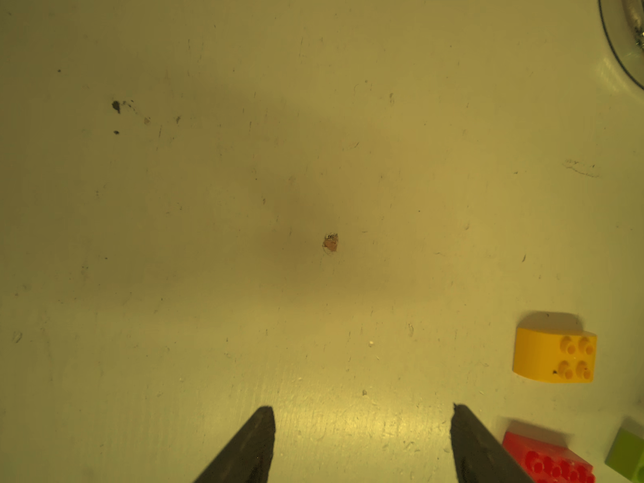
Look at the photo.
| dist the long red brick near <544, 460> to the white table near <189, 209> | 29 cm |
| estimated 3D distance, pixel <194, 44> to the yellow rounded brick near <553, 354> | 29 cm |
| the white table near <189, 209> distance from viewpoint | 16 cm |
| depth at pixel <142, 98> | 16 cm |
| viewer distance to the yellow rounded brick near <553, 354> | 17 cm |
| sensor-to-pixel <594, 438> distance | 19 cm |
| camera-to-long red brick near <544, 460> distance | 17 cm |
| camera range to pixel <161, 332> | 16 cm |
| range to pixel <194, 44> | 17 cm |
